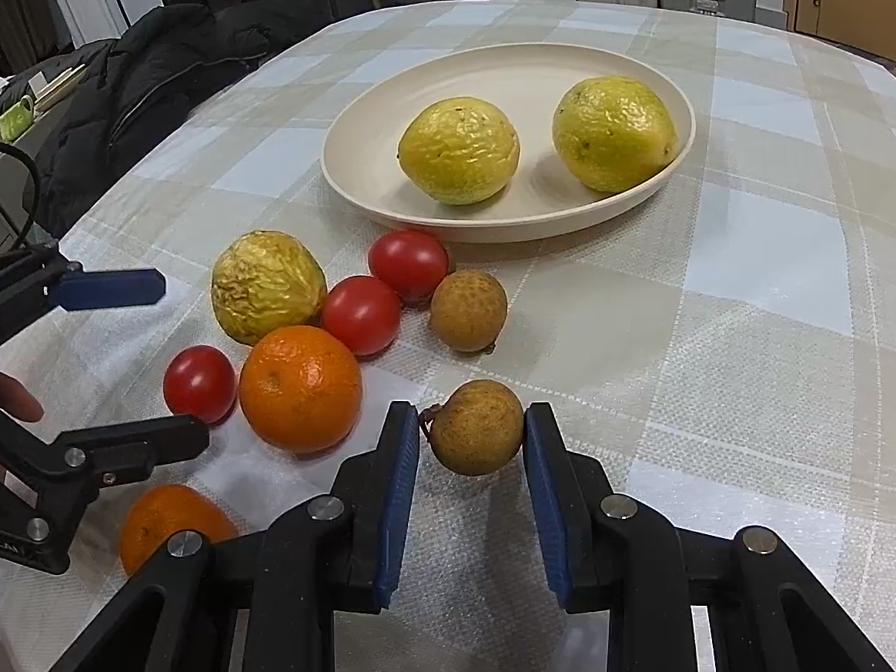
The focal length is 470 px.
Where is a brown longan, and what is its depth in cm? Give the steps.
Location: (476, 426)
Endpoints: (436, 456), (519, 401)
Span in the image = sqrt((519 - 436)^2 + (456 - 401)^2) = 100 px
Physical span ≈ 2.6 cm
Depth = focal length * physical span / span in the image = 470 * 2.6 / 100 = 12.2 cm
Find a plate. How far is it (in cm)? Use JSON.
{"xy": [370, 142], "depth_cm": 26.7}
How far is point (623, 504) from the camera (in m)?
0.077
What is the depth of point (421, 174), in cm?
20.1
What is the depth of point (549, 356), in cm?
16.8
